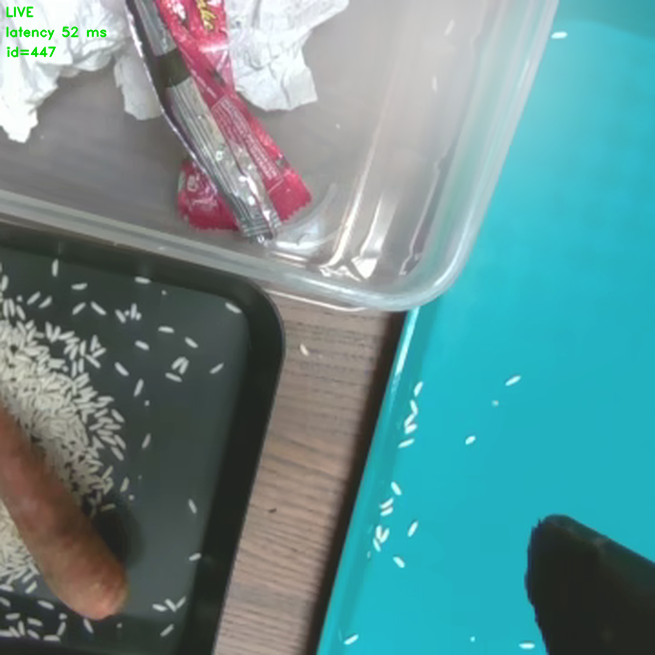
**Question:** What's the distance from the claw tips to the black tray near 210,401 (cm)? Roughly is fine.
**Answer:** 16 centimetres

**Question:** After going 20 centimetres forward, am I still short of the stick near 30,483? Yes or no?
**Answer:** No

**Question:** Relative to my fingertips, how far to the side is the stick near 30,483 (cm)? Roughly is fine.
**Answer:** Left 9 centimetres

